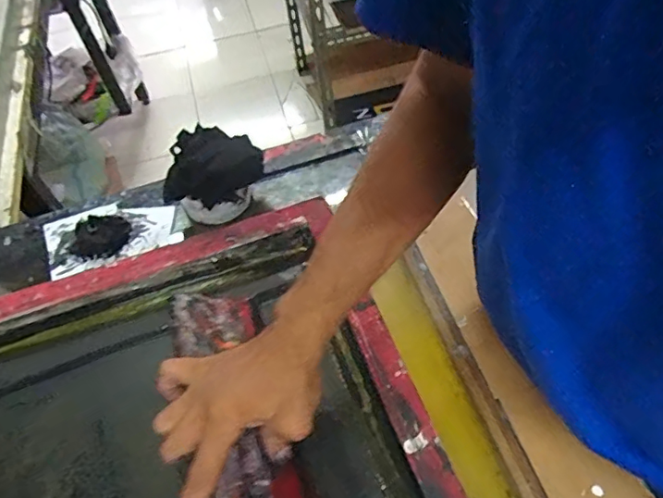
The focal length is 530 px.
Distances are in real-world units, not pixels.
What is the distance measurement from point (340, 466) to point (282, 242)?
225mm

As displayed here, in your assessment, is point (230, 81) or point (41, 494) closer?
point (41, 494)

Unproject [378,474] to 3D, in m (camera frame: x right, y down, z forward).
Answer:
(0.039, 0.186, 0.439)

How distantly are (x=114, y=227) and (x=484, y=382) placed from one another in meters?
0.42

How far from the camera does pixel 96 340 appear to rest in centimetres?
52.1

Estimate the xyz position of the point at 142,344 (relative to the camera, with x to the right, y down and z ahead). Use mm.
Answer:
(-182, 92, 514)

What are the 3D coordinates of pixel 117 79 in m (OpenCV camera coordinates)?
(-0.620, -0.493, 1.545)

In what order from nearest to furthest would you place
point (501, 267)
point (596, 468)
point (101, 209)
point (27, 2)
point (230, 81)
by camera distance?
point (501, 267) < point (596, 468) < point (101, 209) < point (27, 2) < point (230, 81)

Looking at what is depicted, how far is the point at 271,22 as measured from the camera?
2.08 m

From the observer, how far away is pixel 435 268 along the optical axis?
0.55 m

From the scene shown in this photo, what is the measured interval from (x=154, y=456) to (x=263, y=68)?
5.583 ft

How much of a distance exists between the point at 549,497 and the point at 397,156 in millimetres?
298

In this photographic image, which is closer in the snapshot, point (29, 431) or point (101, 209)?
point (29, 431)

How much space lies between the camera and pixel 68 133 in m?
1.42

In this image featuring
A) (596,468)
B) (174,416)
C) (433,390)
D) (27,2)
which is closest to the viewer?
(174,416)

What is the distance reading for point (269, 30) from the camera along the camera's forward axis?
2068 mm

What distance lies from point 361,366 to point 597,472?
21.2cm

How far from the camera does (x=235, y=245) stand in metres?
0.54

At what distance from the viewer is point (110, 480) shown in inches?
17.45

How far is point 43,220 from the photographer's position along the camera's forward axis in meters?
0.60

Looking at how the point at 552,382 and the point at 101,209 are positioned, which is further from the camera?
the point at 101,209

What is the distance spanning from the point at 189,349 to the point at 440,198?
0.24m

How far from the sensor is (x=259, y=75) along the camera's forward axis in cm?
192.4
